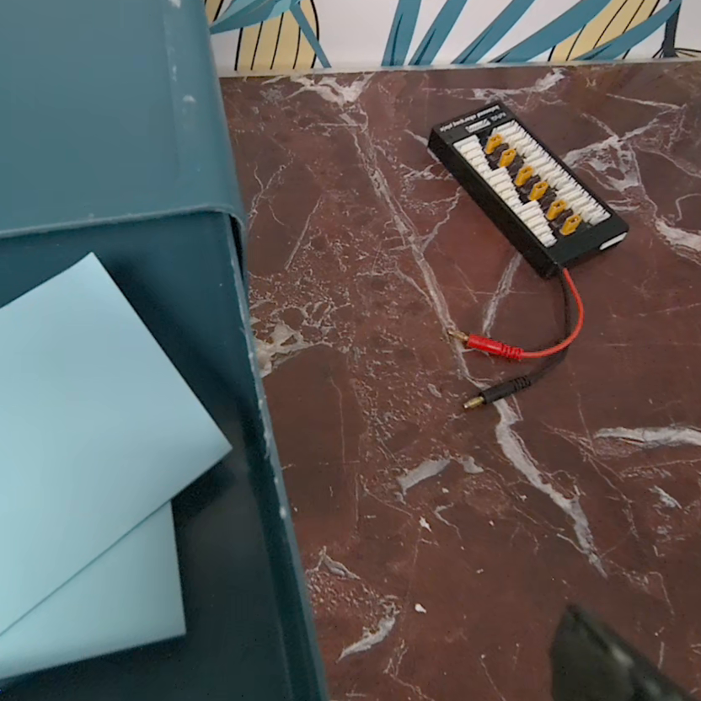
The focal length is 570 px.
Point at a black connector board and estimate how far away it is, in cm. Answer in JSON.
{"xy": [553, 217], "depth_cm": 40.5}
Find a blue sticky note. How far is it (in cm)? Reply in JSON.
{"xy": [42, 428], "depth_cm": 16.7}
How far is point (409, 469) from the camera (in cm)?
33.1
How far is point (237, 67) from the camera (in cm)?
54.8
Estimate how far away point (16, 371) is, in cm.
17.6
